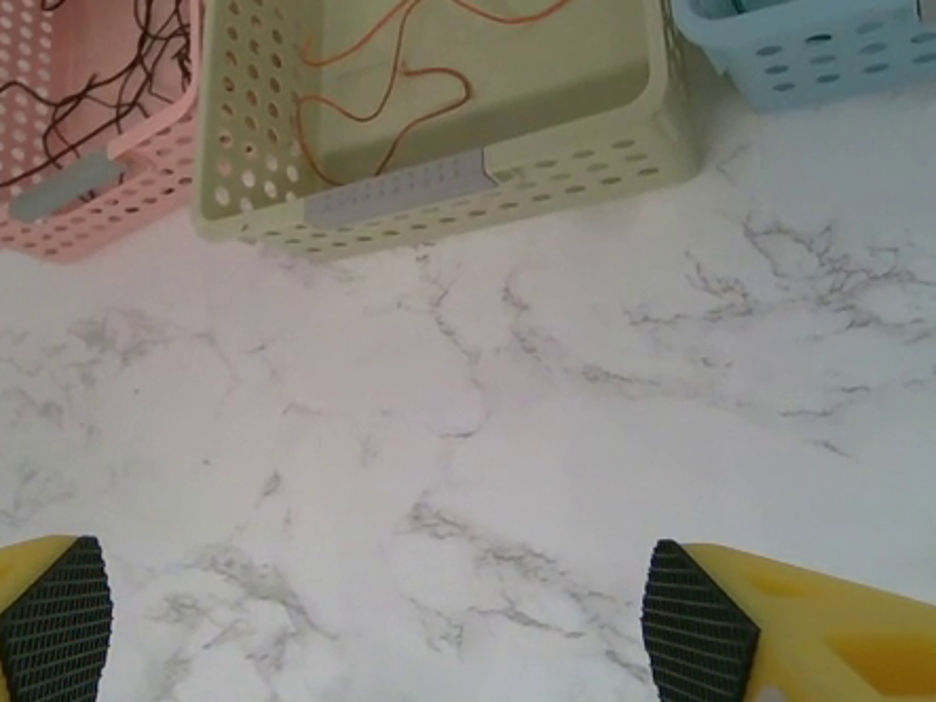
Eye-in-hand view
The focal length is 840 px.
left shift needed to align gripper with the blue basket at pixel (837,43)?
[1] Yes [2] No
[2] No
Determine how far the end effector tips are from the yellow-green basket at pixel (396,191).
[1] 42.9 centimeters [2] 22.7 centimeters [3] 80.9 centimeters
[2] 22.7 centimeters
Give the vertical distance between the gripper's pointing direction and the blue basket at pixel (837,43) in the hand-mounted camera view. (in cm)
Up by 1.9 centimeters
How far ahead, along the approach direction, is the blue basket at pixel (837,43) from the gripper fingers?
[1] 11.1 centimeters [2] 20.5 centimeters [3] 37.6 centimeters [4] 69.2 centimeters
[2] 20.5 centimeters
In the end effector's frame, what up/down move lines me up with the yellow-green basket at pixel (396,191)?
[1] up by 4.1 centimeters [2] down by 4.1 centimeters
[2] down by 4.1 centimeters
